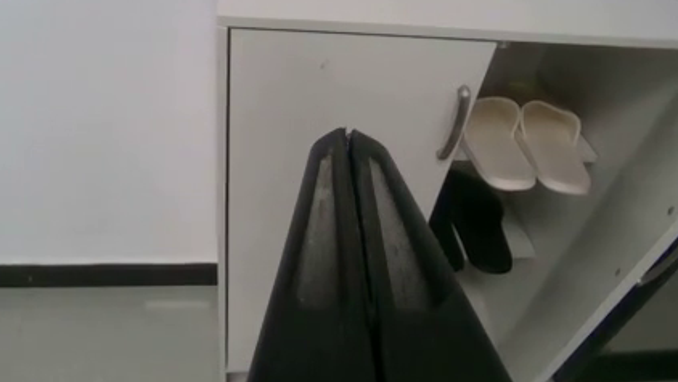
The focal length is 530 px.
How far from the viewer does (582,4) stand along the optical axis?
0.508m

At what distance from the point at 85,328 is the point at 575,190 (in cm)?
84.3

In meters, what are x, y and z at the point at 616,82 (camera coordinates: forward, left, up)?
(0.641, -0.327, 0.129)

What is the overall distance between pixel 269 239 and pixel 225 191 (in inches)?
3.72

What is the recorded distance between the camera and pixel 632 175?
0.614 meters

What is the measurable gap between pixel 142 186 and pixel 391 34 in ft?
1.916

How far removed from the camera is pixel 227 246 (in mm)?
562

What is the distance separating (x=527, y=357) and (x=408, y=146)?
48.3 centimetres

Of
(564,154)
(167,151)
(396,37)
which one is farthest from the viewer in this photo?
(167,151)

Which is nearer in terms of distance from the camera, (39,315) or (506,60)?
(506,60)

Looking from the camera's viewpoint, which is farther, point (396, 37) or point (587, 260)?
point (587, 260)

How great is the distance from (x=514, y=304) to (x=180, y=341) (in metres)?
0.587

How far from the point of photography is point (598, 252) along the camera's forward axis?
670 millimetres

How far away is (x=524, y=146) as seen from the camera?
0.645 metres

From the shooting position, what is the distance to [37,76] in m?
0.688

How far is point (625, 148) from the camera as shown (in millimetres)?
620

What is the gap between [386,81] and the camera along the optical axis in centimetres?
45.2

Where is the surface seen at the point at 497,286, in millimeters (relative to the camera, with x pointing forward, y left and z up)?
(924, -267, -162)

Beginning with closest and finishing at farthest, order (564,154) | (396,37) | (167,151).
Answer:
(396,37) < (564,154) < (167,151)

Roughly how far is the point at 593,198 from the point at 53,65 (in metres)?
0.724

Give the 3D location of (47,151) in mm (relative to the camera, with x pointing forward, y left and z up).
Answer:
(777, 449, 60)

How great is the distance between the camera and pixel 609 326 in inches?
35.03
